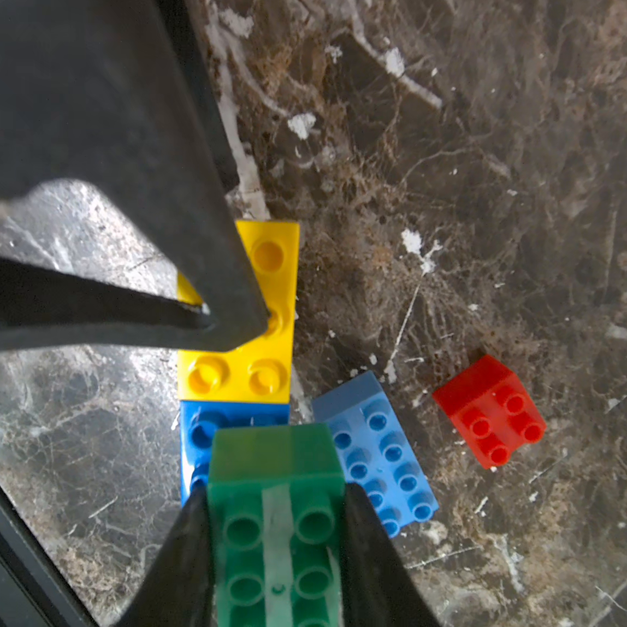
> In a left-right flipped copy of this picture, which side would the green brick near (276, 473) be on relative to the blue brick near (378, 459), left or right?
right
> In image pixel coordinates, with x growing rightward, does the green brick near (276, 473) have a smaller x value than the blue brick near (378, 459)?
yes
